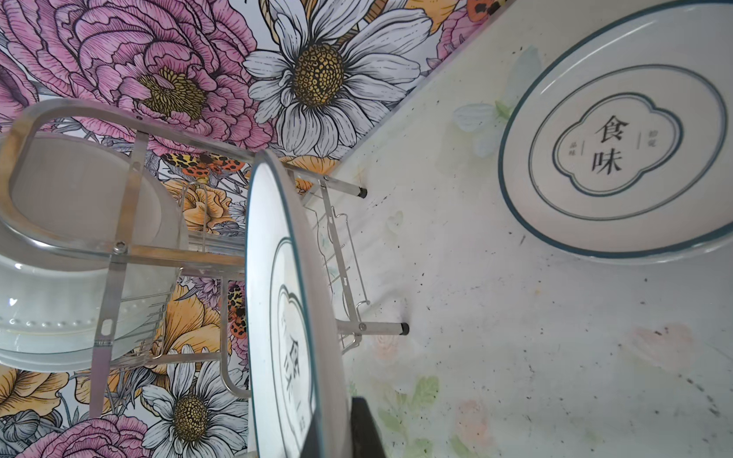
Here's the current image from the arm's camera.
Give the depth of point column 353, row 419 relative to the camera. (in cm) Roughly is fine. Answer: 8 centimetres.
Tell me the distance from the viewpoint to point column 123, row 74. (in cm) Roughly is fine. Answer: 41 centimetres.
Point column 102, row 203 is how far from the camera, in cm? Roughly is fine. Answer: 25 centimetres.
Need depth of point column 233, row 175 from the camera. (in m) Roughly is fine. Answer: 0.64 metres.
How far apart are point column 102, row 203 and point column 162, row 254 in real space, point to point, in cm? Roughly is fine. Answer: 8 centimetres.
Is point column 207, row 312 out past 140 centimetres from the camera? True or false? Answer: False.
